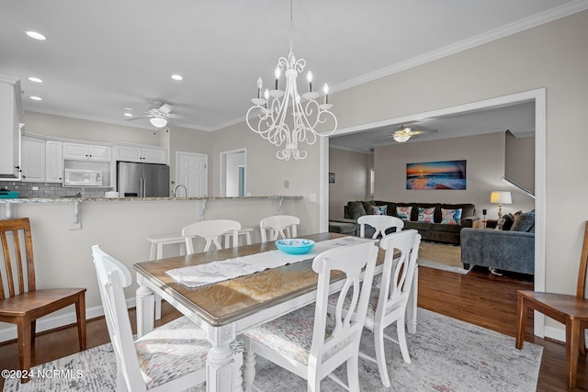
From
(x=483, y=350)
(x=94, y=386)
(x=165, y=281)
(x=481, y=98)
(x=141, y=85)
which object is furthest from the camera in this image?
(x=141, y=85)

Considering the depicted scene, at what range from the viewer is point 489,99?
8.48 feet

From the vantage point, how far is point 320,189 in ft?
13.1

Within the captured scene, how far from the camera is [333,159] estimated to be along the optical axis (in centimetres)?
823

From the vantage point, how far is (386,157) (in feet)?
26.8

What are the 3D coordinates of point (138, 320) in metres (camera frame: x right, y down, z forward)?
(-0.90, 0.72, 1.60)

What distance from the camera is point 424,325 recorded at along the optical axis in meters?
2.52

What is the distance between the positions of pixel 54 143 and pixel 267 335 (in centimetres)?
550

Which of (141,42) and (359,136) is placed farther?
(359,136)

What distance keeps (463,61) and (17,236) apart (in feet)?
13.6

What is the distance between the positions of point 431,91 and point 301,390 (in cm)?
298

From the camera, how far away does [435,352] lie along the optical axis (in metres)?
2.10

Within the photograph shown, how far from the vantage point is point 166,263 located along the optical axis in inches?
69.0

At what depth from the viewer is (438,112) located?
2885mm

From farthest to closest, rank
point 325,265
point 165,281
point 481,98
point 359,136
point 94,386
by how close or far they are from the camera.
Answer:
point 359,136 → point 481,98 → point 94,386 → point 165,281 → point 325,265

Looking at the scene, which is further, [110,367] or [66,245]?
[66,245]

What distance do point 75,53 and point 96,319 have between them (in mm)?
2744

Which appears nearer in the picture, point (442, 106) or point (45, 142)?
point (442, 106)

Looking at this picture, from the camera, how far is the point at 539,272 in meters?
2.34

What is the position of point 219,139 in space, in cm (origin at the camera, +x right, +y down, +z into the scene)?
(-168, -128, 621)

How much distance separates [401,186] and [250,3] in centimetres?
676

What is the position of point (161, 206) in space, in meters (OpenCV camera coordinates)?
(-1.43, 0.11, 2.98)

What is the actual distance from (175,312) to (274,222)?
4.33 feet
